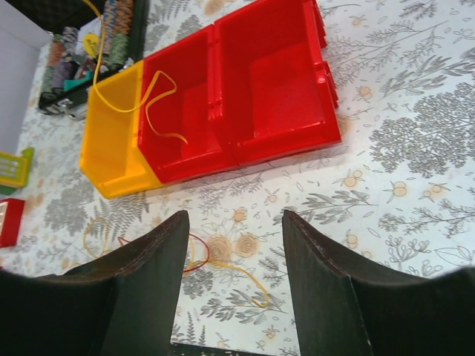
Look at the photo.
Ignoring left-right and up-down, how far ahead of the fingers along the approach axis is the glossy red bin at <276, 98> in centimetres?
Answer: In the gripper's forward direction, the gap from the tips to the glossy red bin at <276, 98> measures 24 cm.
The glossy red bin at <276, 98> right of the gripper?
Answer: Yes.
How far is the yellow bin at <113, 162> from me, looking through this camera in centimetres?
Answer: By my estimate, the yellow bin at <113, 162> is 48 cm from the camera.
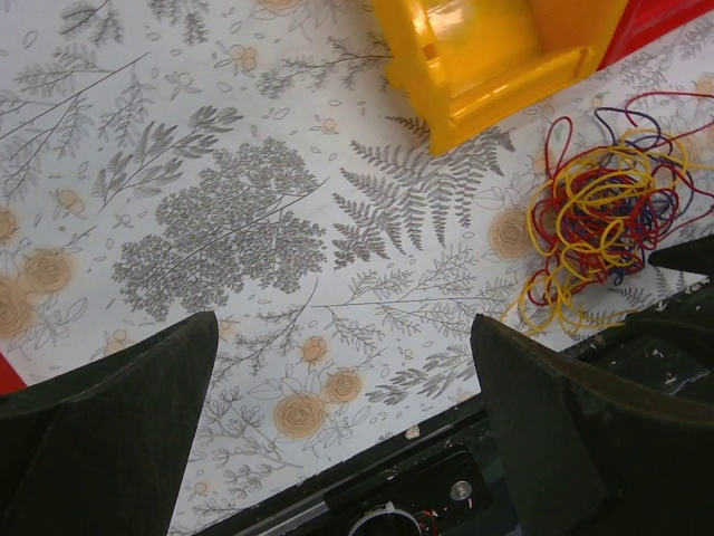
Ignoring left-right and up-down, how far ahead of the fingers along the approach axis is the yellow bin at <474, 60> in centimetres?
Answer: In the gripper's forward direction, the gap from the tips to the yellow bin at <474, 60> measures 22 cm.
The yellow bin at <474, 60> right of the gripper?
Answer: Yes.
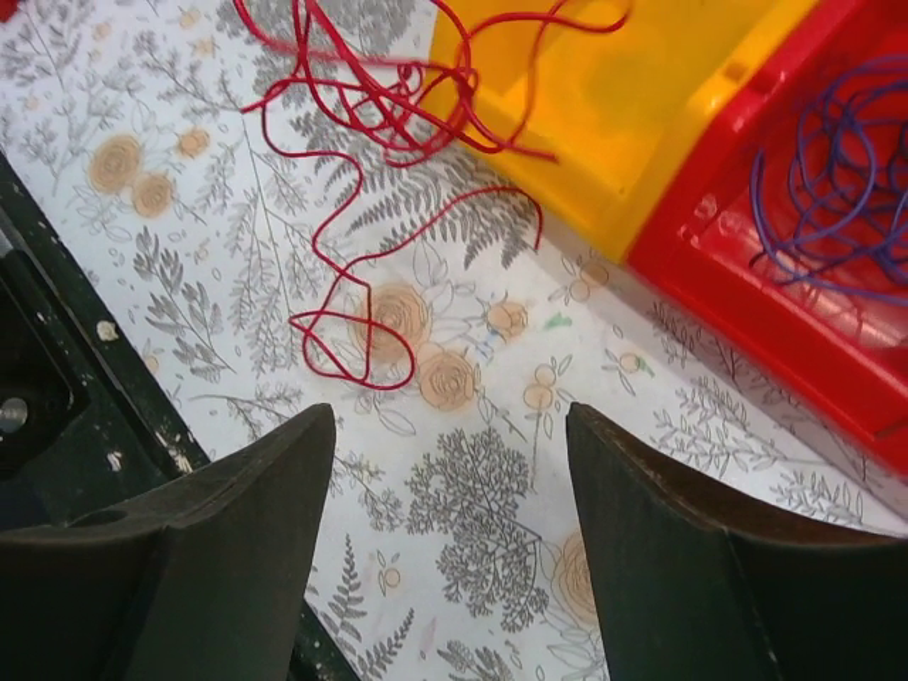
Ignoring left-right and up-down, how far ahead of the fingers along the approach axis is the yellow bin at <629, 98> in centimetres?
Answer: In the gripper's forward direction, the gap from the tips to the yellow bin at <629, 98> measures 18 cm.
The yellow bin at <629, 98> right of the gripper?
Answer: Yes.
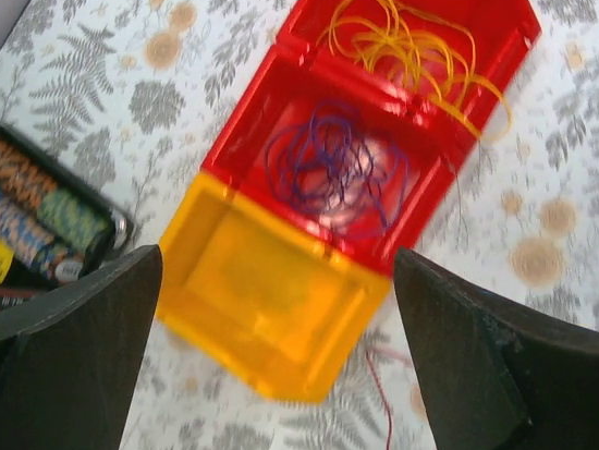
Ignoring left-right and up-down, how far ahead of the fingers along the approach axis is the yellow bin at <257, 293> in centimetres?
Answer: In the gripper's forward direction, the gap from the tips to the yellow bin at <257, 293> measures 11 cm.
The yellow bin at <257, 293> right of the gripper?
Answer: No.
